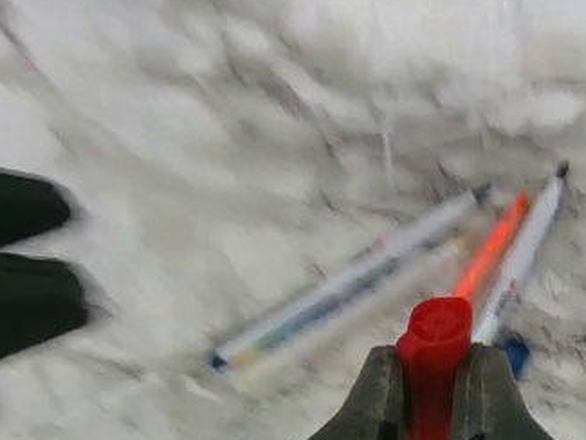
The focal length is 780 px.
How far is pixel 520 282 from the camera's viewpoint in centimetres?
27.1

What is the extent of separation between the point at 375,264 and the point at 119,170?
0.390 feet

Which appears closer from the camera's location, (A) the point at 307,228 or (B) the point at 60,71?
(A) the point at 307,228

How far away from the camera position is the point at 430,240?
0.931ft

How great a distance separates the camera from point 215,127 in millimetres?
323

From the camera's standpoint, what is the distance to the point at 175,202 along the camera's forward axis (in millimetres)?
335

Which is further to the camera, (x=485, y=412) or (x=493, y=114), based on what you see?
(x=493, y=114)

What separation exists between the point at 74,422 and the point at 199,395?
0.066m

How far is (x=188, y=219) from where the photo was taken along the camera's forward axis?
0.333m

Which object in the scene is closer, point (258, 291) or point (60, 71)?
point (258, 291)

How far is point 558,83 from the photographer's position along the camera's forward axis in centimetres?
26.0

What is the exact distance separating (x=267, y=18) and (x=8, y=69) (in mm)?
122

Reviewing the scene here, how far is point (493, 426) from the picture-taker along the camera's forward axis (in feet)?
0.315

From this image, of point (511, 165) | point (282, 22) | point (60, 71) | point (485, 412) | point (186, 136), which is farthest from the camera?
point (60, 71)

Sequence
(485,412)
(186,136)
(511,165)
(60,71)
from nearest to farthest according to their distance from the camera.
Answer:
(485,412) → (511,165) → (186,136) → (60,71)

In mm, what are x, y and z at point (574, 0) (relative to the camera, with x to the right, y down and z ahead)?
(94, -75, 255)

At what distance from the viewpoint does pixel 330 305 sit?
0.300m

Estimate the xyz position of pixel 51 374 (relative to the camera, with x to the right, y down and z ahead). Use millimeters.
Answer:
(-104, 69, 375)

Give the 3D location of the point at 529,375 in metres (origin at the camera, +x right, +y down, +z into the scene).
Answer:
(0.086, 0.058, 0.276)

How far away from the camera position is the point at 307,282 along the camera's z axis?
31.2 centimetres

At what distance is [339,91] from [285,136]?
28 millimetres

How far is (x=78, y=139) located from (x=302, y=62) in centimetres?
10.6

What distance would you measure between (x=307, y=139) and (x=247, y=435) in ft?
0.411
